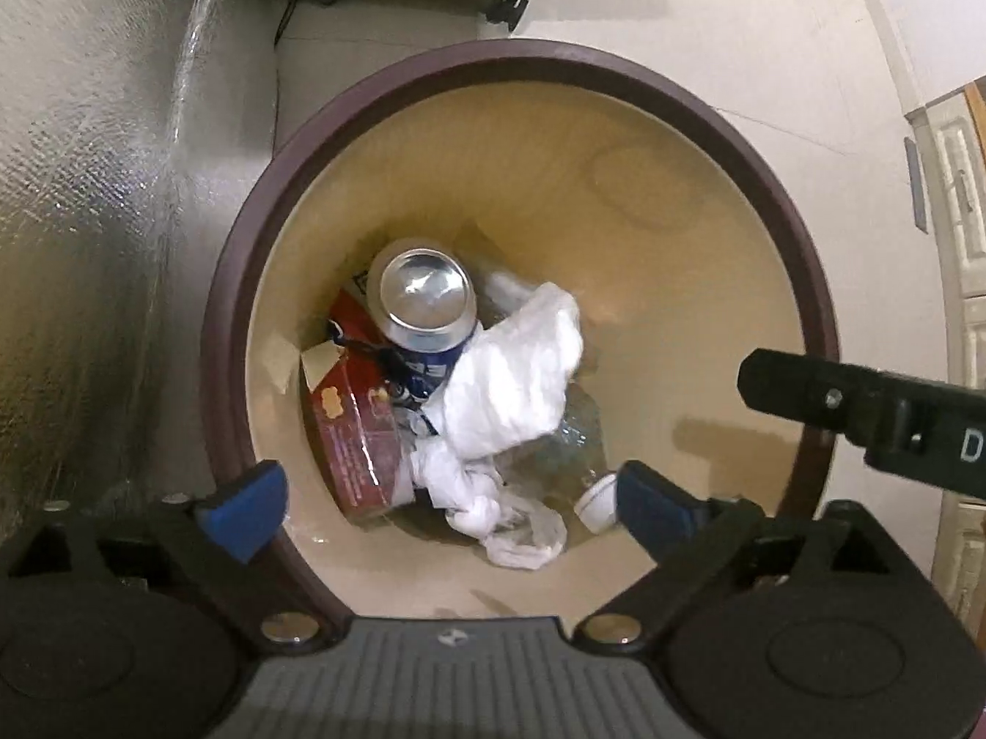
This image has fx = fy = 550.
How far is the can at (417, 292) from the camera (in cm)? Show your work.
Physical span ~ 7.3 cm
Opposite edges: (391, 243), (455, 362)
Span in pixels = sqrt((455 - 391)**2 + (362 - 243)**2) = 135 px
Depth = focal length * physical span / span in pixels = 550 * 7.3 / 135 = 29.7 cm
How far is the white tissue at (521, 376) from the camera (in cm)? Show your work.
Physical span ~ 9.0 cm
Opposite edges: (442, 437), (580, 332)
Span in pixels = sqrt((580 - 442)**2 + (437 - 332)**2) = 173 px
Depth = focal length * physical span / span in pixels = 550 * 9.0 / 173 = 28.6 cm
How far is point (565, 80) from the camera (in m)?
0.19
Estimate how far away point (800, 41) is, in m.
0.89
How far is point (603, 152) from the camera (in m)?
0.23
